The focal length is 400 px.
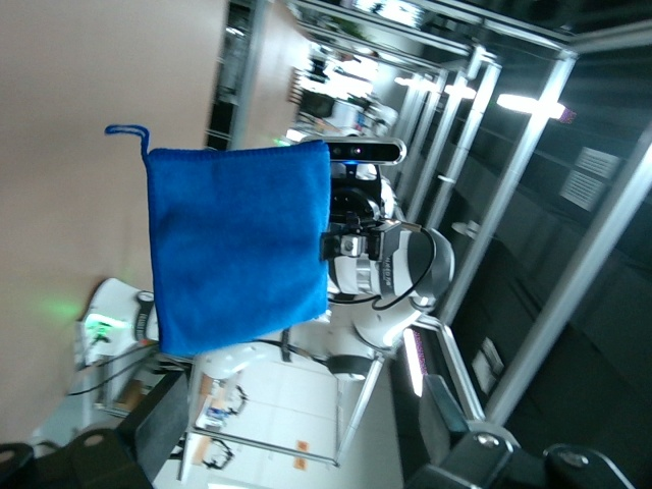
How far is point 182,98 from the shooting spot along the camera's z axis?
1202mm

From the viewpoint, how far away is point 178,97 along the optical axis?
1173 millimetres

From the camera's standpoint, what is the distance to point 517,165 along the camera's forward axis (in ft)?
5.24

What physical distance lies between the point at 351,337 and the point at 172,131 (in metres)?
0.82

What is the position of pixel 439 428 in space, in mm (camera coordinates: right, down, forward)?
(34, 55, 121)

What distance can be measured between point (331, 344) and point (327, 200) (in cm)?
78.7

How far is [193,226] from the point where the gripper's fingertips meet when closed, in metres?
0.09

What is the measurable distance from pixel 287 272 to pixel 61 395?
100.8cm

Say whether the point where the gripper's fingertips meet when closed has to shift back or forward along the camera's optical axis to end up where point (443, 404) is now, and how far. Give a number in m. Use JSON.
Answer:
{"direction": "back", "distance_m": 0.040}

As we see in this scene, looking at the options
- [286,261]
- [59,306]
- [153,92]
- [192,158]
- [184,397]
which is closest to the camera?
[184,397]

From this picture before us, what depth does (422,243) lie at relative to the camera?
0.46 m

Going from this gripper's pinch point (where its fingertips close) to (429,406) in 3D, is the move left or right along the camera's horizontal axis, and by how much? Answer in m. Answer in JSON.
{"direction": "right", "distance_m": 0.044}

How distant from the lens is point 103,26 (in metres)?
0.74

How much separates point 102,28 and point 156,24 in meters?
0.23

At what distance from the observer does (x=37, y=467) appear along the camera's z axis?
0.336 ft

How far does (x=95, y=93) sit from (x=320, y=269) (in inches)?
30.89

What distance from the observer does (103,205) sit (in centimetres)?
90.0

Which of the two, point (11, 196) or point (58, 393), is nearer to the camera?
point (11, 196)

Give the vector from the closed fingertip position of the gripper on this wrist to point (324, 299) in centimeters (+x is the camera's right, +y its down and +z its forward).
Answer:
(0.8, -3.5, 5.3)

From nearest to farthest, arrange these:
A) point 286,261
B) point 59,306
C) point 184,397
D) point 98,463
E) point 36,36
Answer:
point 98,463, point 184,397, point 286,261, point 36,36, point 59,306

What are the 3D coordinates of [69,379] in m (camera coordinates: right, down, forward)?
(-0.628, 0.316, 0.947)

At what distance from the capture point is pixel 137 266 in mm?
1177

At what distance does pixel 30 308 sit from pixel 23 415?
9.80 inches

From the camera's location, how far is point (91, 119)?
2.545 ft

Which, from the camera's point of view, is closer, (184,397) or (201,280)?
(184,397)

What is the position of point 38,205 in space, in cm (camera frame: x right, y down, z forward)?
(-51.0, -7.6, 68.5)

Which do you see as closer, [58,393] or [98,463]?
[98,463]
